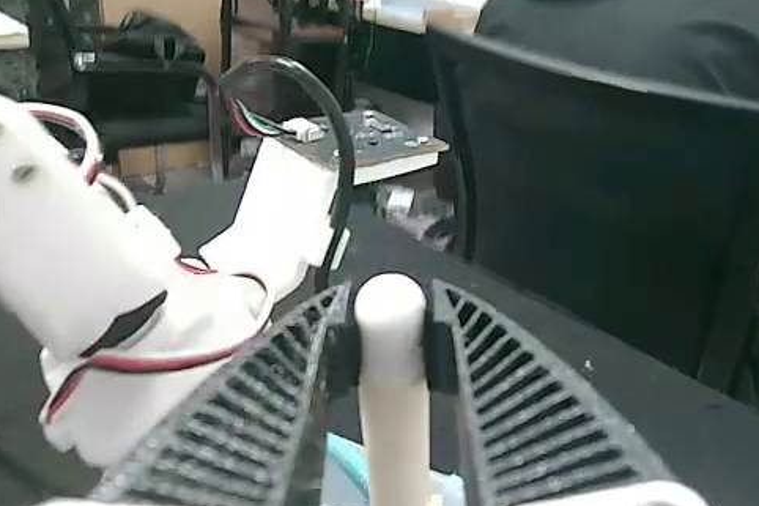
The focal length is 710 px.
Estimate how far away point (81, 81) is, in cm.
166.8
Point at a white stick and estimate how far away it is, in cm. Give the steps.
Location: (392, 407)
Edge pixels: (361, 420), (429, 417)
Size in the image = sqrt((429 - 361)^2 + (420 - 417)^2) = 68 px
True size: about 1.2 cm
Depth = focal length * true size / size in the image = 710 * 1.2 / 68 = 12.5 cm
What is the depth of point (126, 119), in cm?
176.2
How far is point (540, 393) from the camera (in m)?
0.095
